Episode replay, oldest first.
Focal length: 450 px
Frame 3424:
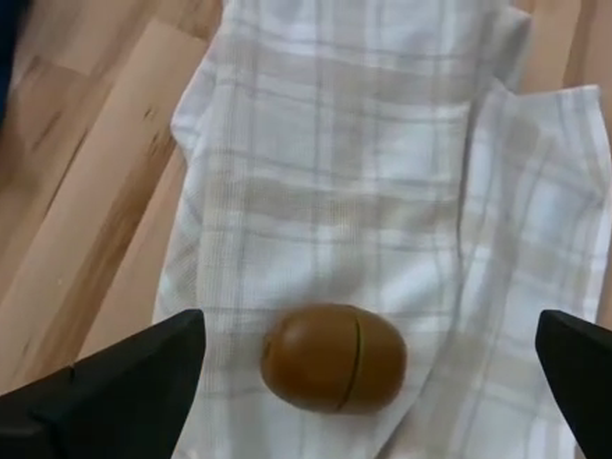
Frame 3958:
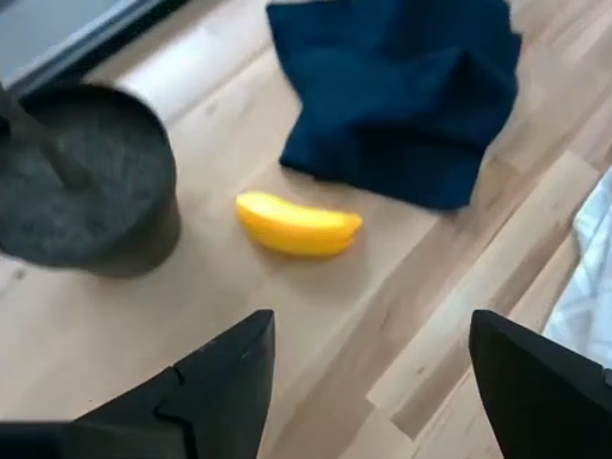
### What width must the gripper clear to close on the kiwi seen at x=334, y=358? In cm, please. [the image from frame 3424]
6.4cm

